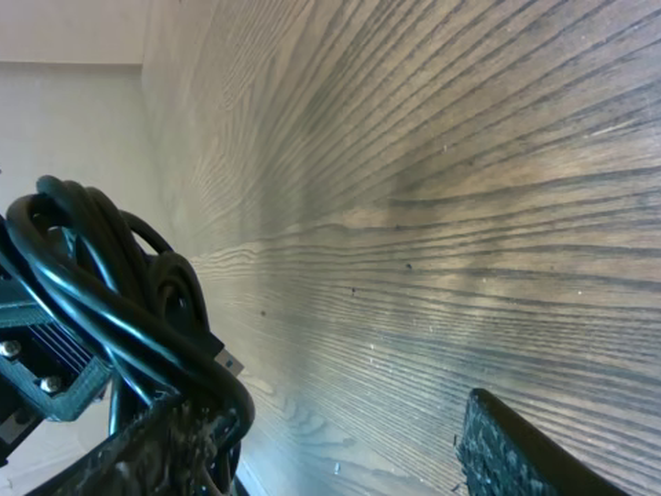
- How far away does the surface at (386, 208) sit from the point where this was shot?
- 23.1 cm
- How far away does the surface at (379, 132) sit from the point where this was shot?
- 22.3 cm
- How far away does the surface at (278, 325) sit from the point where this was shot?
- 43.6 cm
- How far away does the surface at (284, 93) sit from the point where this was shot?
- 31.3 cm
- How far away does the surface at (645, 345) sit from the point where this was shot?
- 12.9 cm
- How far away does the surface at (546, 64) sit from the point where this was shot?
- 13.8 cm
